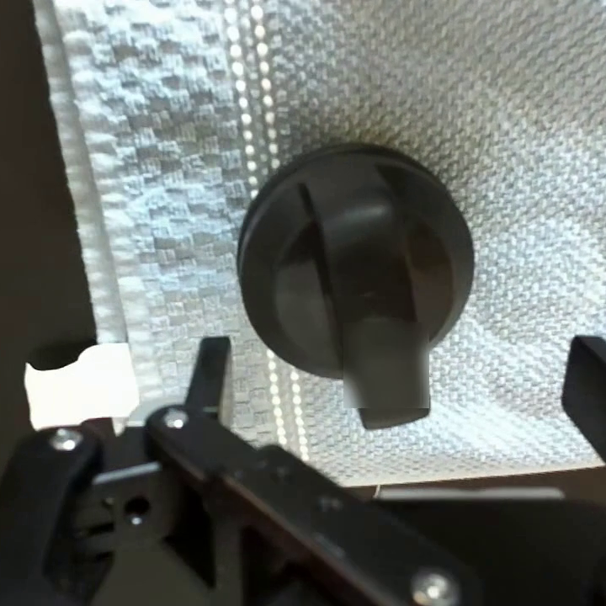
The true width of the lid is 7.6 centimeters.
